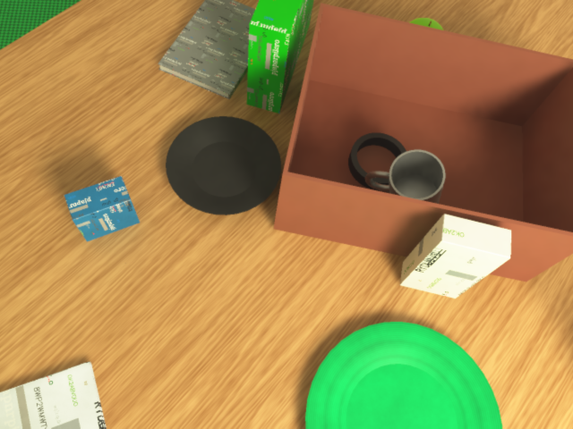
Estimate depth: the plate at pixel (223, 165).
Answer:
0.836 m.
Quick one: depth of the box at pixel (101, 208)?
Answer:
0.709 m.
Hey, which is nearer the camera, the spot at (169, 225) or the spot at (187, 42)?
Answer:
The spot at (169, 225).
